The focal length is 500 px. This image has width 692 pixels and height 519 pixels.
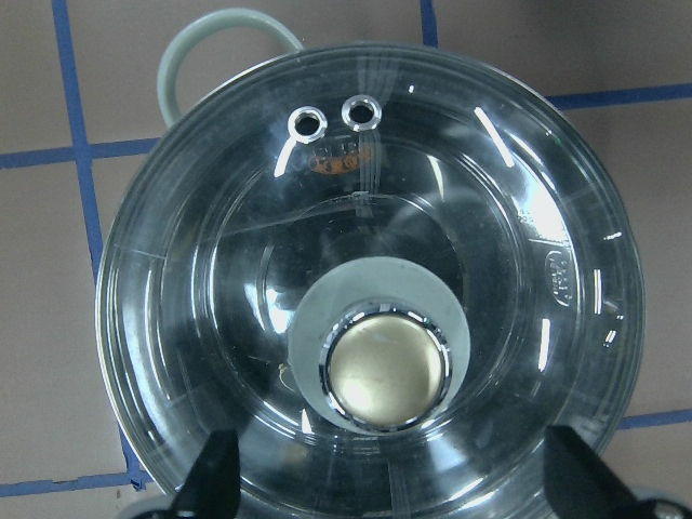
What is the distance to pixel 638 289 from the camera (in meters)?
0.220

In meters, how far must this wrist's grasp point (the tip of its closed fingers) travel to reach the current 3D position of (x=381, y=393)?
0.015

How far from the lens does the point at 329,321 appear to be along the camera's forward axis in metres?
0.184

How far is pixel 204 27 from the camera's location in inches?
9.42

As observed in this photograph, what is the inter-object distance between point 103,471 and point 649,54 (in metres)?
0.493

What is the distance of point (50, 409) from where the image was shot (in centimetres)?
36.7

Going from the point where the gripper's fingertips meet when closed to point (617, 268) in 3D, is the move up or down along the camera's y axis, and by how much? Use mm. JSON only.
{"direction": "up", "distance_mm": 54}

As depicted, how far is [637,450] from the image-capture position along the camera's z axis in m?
0.378

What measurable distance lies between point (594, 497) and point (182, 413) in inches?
7.33

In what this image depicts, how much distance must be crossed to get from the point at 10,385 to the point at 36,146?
17.5 cm

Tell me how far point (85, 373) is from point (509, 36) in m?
0.383

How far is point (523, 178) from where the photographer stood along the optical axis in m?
0.242

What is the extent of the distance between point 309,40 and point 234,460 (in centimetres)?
28.3

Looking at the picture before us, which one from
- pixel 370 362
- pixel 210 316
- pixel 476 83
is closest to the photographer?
pixel 370 362

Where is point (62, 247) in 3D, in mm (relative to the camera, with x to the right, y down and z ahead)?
(-204, -8, 353)

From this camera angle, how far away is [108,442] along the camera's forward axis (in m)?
0.371

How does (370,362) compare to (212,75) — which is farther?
(212,75)

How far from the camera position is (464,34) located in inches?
13.31

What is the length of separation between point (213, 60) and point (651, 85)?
11.85 inches

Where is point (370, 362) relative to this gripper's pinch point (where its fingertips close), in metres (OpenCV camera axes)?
(-0.005, -0.024, 0.004)

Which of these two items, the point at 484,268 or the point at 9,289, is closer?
the point at 484,268

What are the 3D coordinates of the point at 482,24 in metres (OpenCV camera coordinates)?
(0.089, -0.158, 0.338)

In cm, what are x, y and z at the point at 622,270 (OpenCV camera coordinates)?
(12.1, 0.5, 22.2)

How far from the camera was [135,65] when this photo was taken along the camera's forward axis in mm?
338

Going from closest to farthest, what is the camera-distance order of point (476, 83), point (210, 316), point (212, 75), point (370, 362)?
point (370, 362)
point (476, 83)
point (210, 316)
point (212, 75)

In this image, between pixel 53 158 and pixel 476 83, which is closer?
pixel 476 83

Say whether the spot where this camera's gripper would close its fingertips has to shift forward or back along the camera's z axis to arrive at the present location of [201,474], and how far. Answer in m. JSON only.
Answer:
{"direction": "back", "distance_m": 0.039}
